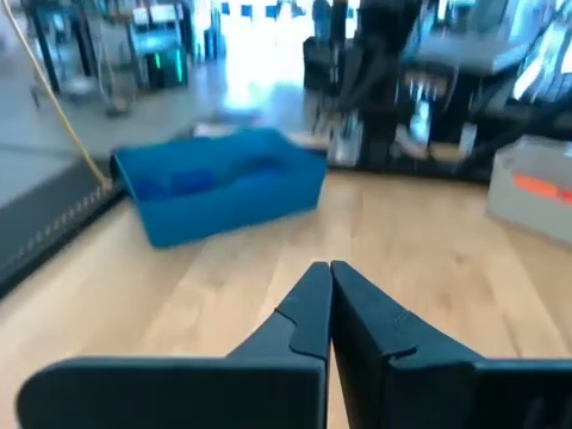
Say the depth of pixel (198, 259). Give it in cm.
44.7 cm.
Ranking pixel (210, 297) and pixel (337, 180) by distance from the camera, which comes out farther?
Pixel (337, 180).
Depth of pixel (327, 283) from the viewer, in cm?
9.0 cm.
